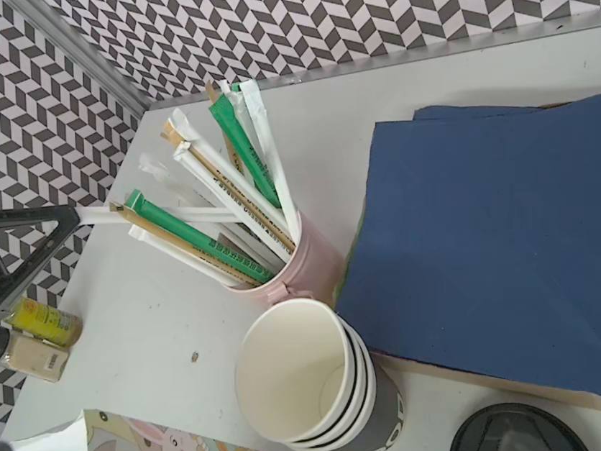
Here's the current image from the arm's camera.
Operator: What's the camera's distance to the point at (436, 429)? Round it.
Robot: 41 cm
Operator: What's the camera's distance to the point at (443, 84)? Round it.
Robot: 54 cm
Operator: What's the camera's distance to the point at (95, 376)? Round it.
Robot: 58 cm
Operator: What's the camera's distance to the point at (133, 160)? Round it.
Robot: 79 cm
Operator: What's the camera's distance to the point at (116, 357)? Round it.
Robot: 58 cm
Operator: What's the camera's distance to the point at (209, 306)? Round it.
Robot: 55 cm
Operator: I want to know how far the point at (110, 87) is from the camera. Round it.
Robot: 79 cm
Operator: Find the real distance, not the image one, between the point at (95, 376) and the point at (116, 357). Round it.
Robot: 4 cm
